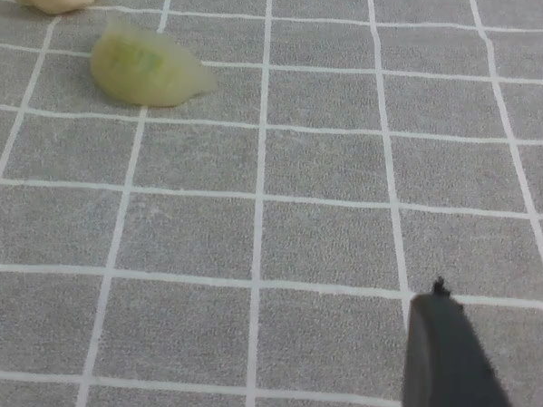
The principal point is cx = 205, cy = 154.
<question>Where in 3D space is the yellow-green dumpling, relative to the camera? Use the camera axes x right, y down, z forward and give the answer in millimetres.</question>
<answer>(-24, -35, 332)</answer>
